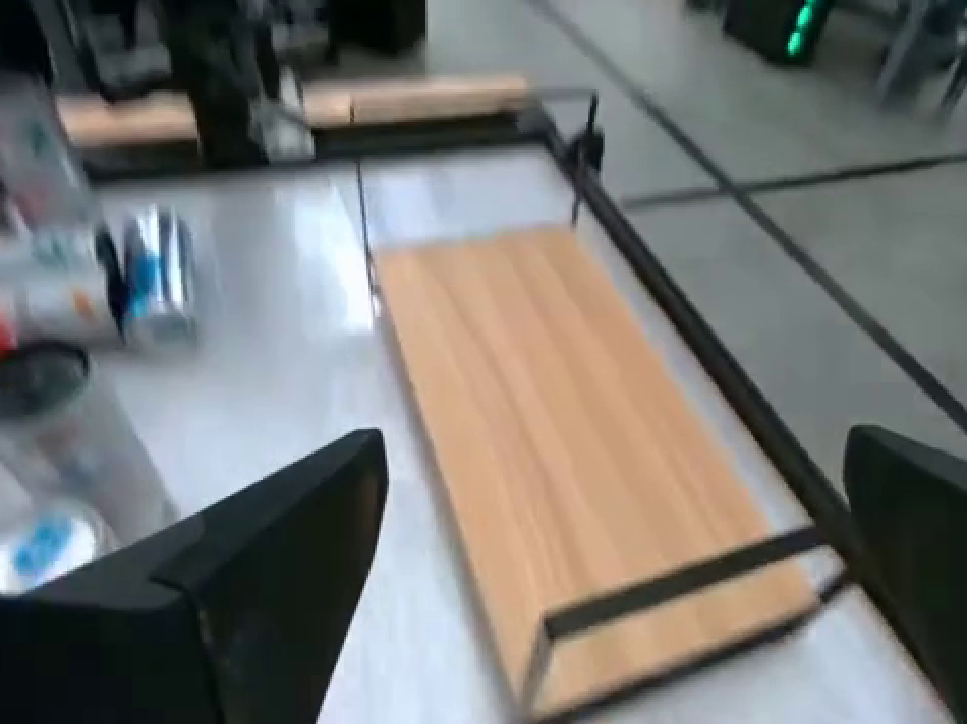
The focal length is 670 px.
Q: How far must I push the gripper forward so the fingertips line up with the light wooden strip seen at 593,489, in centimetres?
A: 29.4 cm
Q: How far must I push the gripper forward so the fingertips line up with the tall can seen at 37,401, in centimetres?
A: 19.1 cm
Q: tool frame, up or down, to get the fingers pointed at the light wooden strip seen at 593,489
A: down
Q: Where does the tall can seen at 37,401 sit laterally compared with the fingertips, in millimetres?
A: left: 260 mm
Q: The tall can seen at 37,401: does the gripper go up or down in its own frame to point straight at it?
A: down
